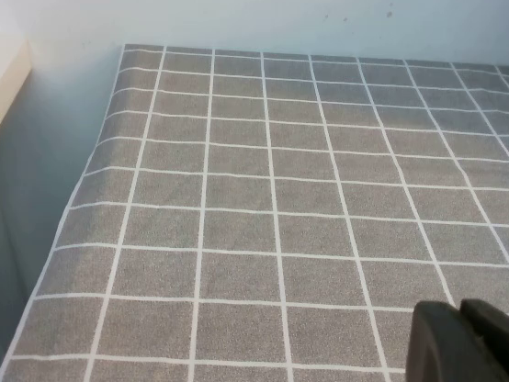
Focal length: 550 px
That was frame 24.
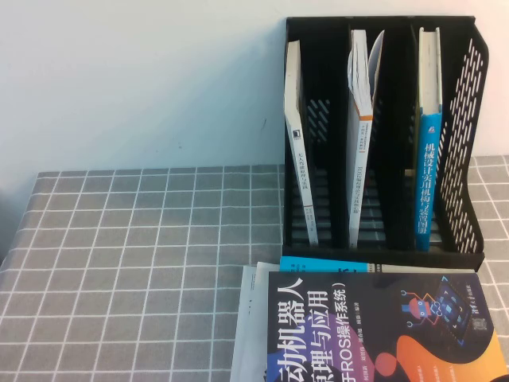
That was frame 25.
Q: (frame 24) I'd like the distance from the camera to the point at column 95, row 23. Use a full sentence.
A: The camera sees the point at column 95, row 23 at a depth of 582 mm.
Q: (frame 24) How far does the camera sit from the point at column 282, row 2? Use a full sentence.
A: Relative to the camera, the point at column 282, row 2 sits at a depth of 580 mm.
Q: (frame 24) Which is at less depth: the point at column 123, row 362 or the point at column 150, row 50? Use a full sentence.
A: Of the point at column 123, row 362 and the point at column 150, row 50, the lower depth value goes to the point at column 123, row 362.
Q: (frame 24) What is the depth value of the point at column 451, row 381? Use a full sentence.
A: The scene depth at the point at column 451, row 381 is 81 mm.
